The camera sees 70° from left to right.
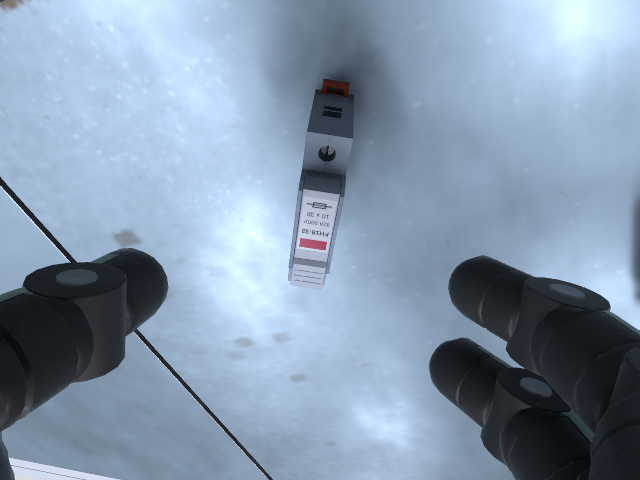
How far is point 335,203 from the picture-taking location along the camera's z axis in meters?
0.174

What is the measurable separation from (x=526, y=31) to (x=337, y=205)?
0.108 metres

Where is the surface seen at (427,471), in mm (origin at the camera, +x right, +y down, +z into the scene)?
(99, 213, 417)

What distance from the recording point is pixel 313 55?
0.199 meters

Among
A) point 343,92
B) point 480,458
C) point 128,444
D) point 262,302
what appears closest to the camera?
point 343,92

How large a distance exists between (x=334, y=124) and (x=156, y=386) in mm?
279

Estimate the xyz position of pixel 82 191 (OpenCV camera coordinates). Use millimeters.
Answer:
(-131, -27, 251)

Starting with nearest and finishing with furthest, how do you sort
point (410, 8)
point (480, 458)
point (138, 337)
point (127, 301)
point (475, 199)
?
1. point (127, 301)
2. point (410, 8)
3. point (475, 199)
4. point (138, 337)
5. point (480, 458)

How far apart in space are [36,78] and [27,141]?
0.122 ft

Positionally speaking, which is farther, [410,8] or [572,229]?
[572,229]

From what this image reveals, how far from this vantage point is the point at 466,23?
0.187 meters

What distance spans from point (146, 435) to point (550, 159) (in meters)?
0.393

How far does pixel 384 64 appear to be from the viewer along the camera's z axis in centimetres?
19.9

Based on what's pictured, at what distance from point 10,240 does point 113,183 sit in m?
0.088

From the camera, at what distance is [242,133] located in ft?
0.734

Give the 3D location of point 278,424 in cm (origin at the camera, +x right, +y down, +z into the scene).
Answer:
(-3.5, 15.6, 38.5)

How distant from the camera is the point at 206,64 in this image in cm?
20.4

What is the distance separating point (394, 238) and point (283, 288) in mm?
78

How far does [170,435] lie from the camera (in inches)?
16.04

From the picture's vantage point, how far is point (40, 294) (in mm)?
109

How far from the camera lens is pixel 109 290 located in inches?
4.56

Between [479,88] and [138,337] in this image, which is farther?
[138,337]

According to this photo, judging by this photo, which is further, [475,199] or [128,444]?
[128,444]
